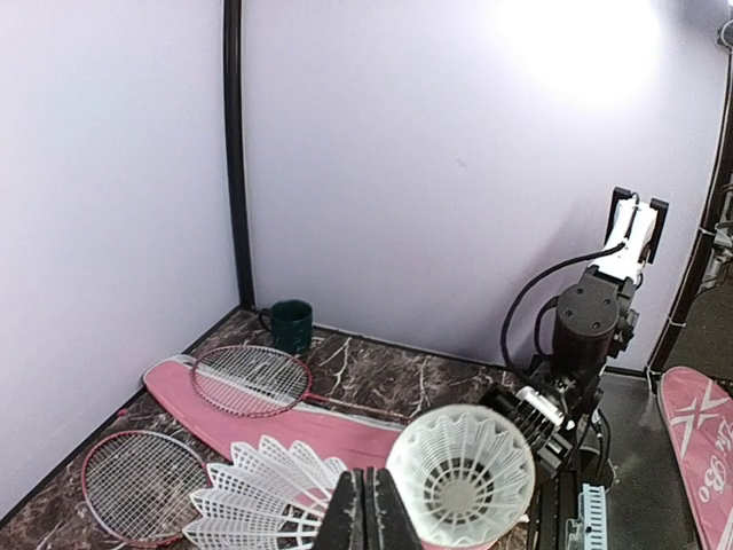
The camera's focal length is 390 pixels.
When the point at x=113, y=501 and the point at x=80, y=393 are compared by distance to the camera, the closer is the point at x=113, y=501.
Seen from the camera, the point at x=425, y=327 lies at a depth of 0.880 meters.
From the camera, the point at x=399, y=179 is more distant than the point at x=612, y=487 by 0.285 meters.
